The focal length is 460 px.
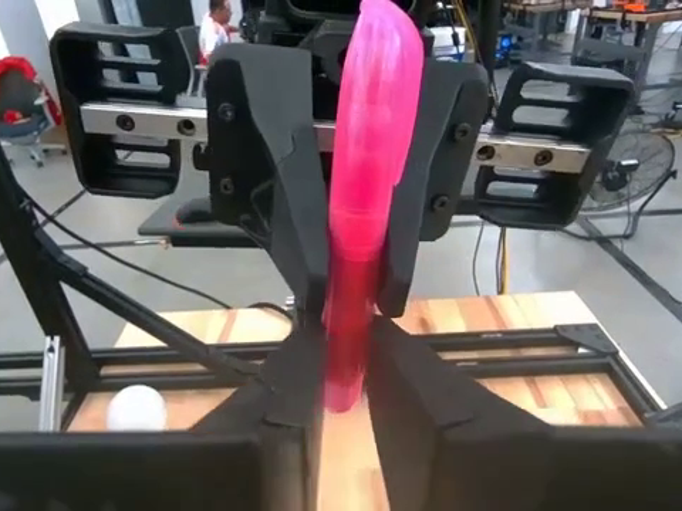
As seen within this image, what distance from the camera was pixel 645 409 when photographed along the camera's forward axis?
567mm

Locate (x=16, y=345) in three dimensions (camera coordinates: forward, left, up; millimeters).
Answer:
(2008, 1517, -422)

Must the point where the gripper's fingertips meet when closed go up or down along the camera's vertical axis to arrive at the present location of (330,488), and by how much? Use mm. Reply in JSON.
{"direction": "down", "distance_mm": 239}

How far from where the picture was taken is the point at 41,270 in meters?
0.53

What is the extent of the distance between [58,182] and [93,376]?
3.92 meters

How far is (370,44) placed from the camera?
0.08 meters

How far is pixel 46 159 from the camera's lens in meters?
4.40

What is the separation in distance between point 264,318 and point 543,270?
2.00m

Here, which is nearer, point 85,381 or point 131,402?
point 131,402

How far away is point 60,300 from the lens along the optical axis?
1.837 feet

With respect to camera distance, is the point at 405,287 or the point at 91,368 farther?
the point at 91,368

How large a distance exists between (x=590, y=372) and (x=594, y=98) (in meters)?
0.57

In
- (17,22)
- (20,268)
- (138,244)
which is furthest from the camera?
(17,22)

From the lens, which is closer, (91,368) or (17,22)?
(91,368)

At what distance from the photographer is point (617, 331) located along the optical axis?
2.00 metres

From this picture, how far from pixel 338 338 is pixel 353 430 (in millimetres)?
510

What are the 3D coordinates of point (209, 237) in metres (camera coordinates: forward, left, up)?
(0.947, 0.277, 0.037)

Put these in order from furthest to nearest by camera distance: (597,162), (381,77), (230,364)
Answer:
(230,364)
(597,162)
(381,77)

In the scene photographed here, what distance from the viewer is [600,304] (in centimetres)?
215.5

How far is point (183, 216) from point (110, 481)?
39.11 inches

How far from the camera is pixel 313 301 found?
98 millimetres

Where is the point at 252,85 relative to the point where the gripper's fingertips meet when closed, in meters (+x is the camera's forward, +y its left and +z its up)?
(0.017, 0.026, 0.066)

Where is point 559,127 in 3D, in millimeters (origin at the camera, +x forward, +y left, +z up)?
(172, -78, 46)

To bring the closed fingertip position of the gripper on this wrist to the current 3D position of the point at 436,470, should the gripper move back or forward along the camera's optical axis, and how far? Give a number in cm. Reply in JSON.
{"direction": "back", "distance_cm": 4.2}

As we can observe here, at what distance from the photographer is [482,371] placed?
24.98 inches

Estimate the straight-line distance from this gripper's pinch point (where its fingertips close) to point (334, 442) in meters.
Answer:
0.49

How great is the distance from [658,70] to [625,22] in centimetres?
56.5
